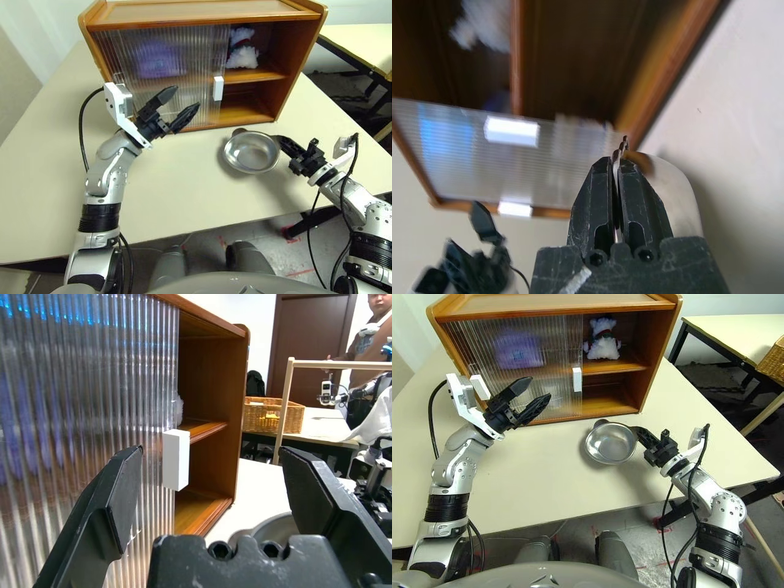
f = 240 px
### Between the surface at 175,313 and the surface at 315,534, which is further from where the shot was taken?
The surface at 175,313.

### please estimate depth for the surface at 125,494
In centimetres, please.
Around 8.6 cm.

### From the camera's point of view, which is nearer: the surface at 57,441 or the surface at 114,515?
The surface at 114,515.

### Camera-to-surface at 45,471 range? In centimetres, please.
Around 15.5 cm.

### What's the depth of the surface at 77,329 in this frame? In centimetres, please.
Around 16.0 cm.

### how far away is the surface at 77,329 from the surface at 175,313
In centimetres, please.
Around 12.5 cm.

